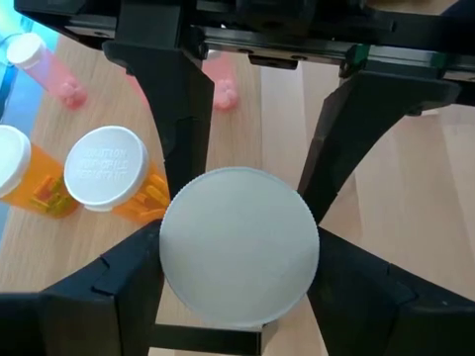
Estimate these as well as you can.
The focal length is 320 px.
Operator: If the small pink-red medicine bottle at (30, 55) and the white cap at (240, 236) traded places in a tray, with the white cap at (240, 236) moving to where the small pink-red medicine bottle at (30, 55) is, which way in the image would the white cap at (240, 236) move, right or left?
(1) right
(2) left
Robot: (2) left
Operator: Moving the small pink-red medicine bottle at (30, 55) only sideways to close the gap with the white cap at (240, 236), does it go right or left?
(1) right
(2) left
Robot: (1) right
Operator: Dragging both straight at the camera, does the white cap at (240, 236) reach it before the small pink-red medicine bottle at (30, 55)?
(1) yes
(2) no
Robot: (1) yes
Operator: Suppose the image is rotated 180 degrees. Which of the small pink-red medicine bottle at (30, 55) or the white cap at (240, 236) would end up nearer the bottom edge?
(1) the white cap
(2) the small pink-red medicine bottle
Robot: (2) the small pink-red medicine bottle
